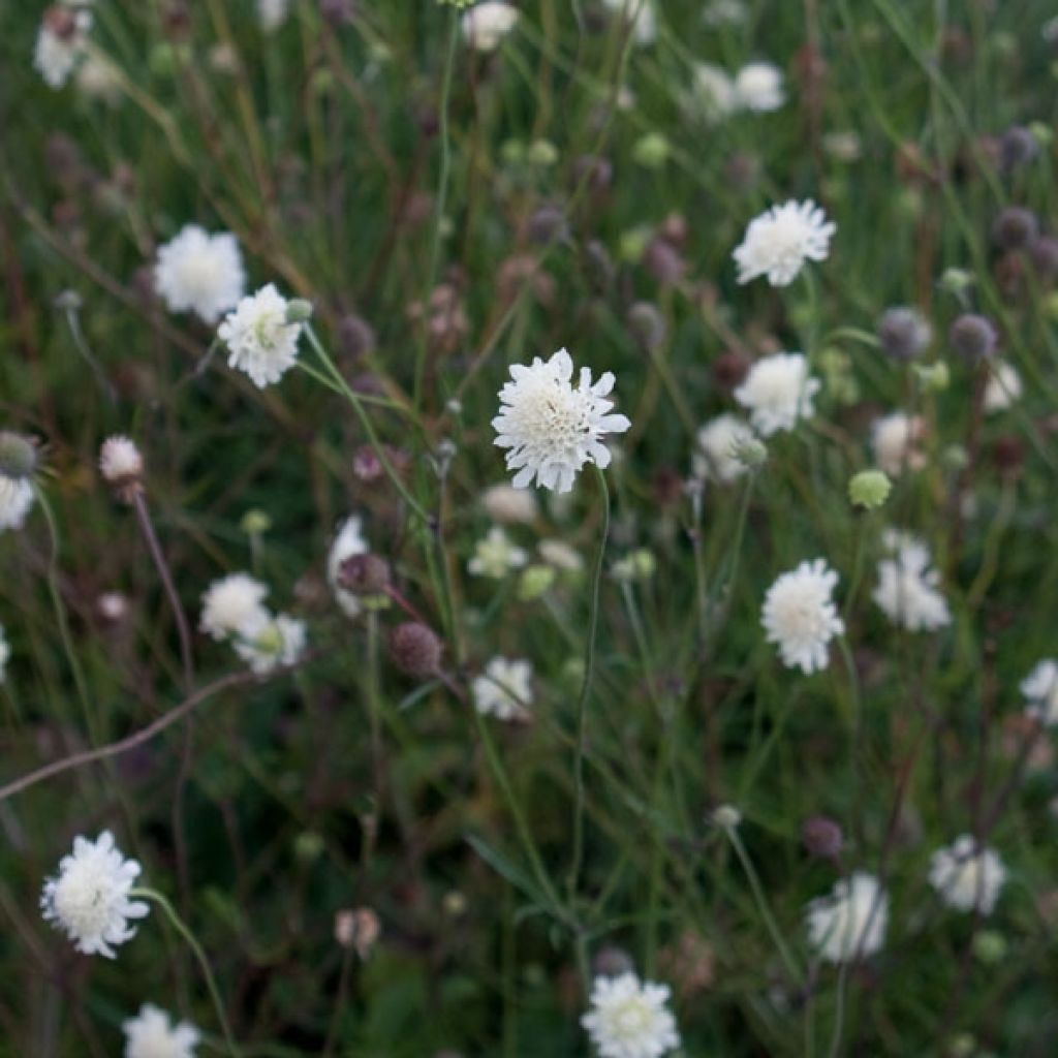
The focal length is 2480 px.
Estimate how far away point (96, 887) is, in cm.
69.2
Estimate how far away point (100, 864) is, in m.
0.70
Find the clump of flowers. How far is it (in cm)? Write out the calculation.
Pixel: (555, 423)
Edge pixels: (537, 485), (568, 353)
Size in pixels = sqrt((568 - 537)**2 + (485 - 353)**2) = 136 px
Actual size ~ 3.4 cm
Distance = focal length * actual size / size in pixels = 2480 * 3.4 / 136 = 62.0 cm
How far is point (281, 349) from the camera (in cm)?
71.6
